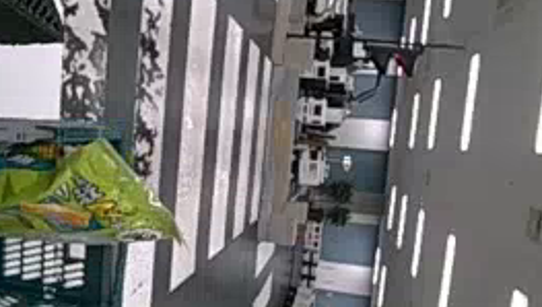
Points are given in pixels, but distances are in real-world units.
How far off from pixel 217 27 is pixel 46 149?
11.778ft

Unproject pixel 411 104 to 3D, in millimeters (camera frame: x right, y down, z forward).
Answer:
(3401, -1200, 11377)

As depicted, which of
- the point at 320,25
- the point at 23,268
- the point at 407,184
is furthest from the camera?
the point at 407,184

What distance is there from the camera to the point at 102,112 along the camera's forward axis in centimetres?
206.6

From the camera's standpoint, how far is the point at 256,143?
19.098 feet

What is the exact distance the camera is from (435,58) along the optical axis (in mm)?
8965

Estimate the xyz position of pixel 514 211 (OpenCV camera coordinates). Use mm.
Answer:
(2198, 533, 4224)

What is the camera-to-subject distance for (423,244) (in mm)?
8030

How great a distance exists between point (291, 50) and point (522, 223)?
3847 mm

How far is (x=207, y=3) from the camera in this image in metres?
3.419

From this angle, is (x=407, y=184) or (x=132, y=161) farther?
(x=407, y=184)

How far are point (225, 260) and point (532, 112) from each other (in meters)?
3.253

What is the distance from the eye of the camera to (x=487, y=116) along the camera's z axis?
536.3cm

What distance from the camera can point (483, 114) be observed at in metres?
5.546

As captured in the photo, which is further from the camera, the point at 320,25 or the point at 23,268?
the point at 320,25

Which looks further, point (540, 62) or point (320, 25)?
point (320, 25)

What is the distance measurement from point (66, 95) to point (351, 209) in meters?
13.355

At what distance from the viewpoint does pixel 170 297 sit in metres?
3.188

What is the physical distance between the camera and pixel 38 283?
1.522 ft

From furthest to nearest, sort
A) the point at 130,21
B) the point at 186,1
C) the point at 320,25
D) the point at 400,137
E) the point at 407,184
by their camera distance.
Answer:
the point at 400,137 → the point at 407,184 → the point at 320,25 → the point at 186,1 → the point at 130,21

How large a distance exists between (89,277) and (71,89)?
5.097ft

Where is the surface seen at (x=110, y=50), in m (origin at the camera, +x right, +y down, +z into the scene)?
(-0.768, -0.491, 2.093)

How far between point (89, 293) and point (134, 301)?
2.363m
